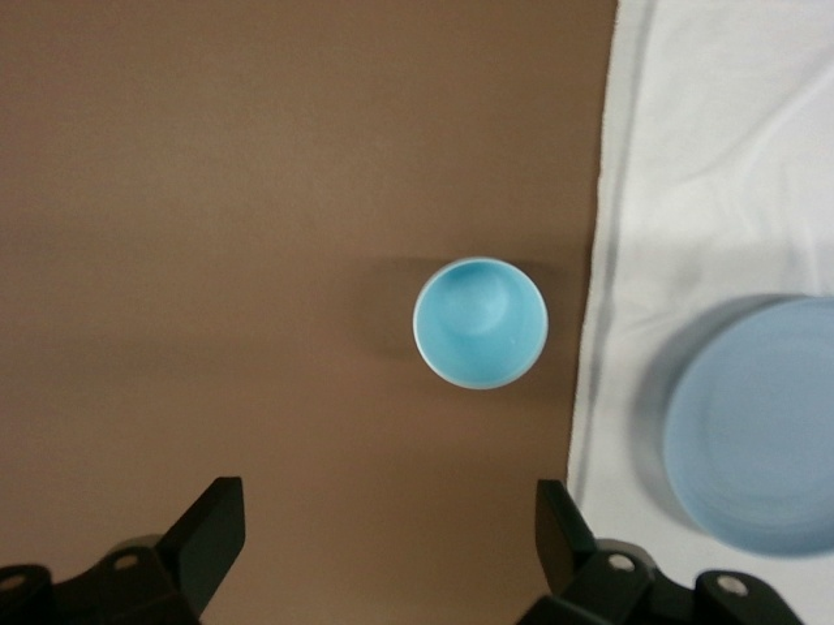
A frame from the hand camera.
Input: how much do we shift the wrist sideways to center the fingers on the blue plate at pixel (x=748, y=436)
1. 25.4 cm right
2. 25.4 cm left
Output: 1
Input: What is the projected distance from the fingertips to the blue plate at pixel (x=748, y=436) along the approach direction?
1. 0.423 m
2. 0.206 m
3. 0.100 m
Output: 2
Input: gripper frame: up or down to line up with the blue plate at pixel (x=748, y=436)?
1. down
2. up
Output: 1
